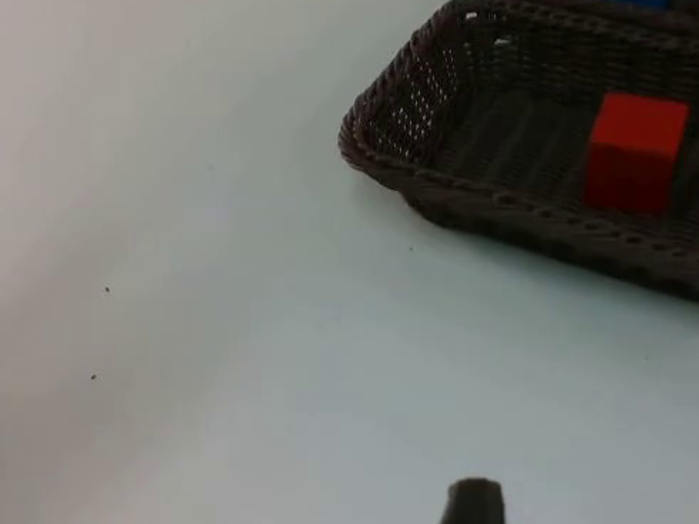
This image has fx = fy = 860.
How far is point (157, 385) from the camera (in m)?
0.47
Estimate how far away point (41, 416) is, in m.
0.46
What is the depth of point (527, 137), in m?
0.57
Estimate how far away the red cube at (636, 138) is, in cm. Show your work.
Physical size ≈ 6.7 cm
Endpoints: (622, 210), (645, 97)
Apparent size = √((645 - 622)² + (210 - 97)²) = 115 px
Depth = focal length × physical size / apparent size = 860 × 6.7 / 115 = 50.1 cm
